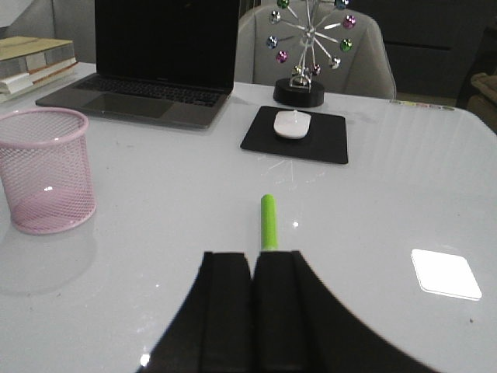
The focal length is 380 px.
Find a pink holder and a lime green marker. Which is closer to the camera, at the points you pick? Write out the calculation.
Pink holder: pixel (45, 175), depth ≈ 35.3 cm
Lime green marker: pixel (268, 205), depth ≈ 43.4 cm
Comparison: 35.3 < 43.4
Answer: pink holder
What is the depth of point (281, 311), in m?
0.089
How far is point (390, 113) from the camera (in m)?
0.786
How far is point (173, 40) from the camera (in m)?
0.790
